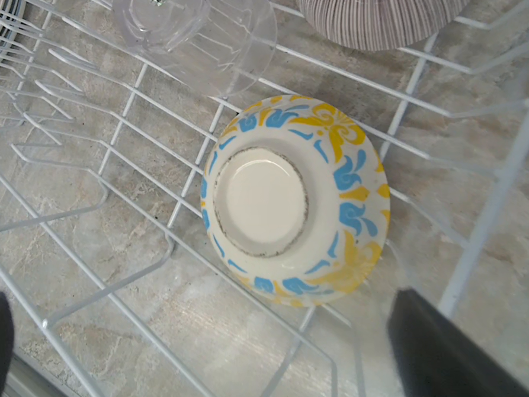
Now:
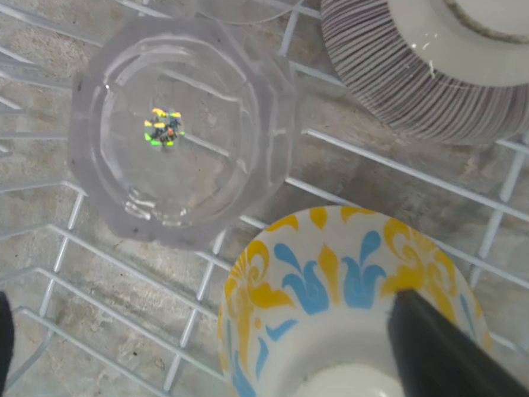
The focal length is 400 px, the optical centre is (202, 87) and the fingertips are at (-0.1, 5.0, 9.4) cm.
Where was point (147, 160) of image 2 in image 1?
[149, 9]
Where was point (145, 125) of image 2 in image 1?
out of view
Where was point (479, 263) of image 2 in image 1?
[390, 140]
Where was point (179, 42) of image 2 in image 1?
out of view
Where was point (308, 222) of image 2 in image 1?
[267, 102]
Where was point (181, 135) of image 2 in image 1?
out of view
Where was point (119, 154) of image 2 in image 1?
[137, 5]
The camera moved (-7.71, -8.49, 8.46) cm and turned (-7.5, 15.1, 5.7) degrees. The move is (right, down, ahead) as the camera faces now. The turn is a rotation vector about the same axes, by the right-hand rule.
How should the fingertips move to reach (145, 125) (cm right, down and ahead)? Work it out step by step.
Match in image 1: out of view, so can't triangulate
Depth by eye ≈ 12.3 cm
Right of the camera = (x − centre x) × depth / focal length = (145 − 202) × 12.3 / 400 = -1.8 cm
Down from the camera = (y − centre y) × depth / focal length = (125 − 87) × 12.3 / 400 = 1.2 cm
From the fingertips = (right, down, depth) − fingertips = (-1.8, 1.2, 12.3) − (-0.1, 5.0, 9.4) = (-1.7, -3.8, 2.9) cm
Between the fingers? no
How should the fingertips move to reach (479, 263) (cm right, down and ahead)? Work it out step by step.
Match in image 1: (390, 140)
Lens distortion: small
With the camera's turn undone = (390, 140) rotated by (7.5, -15.1, -5.7) degrees = (274, 73)
Disparity in x = 274 − 479 = -205 px
Pixels from centre = 274 − 202 = 72 px
Depth = (focal length × move right − pixels from centre × move ahead) / disparity = (400 × (-7.71) − 72 × 8.46) / (-205) = (-3084 − 609.12) / (-205) = -3693.12 / (-205) = 18.0 cm
Right of the camera ≈ 12.6 cm
Down from the camera ≈ 7.5 cm
From the fingertips = (right, down, depth) − fingertips = (12.6, 7.5, 18.0) − (-0.1, 5.0, 9.4) = (12.7, 2.5, 8.6) cm
Between the fingers? no
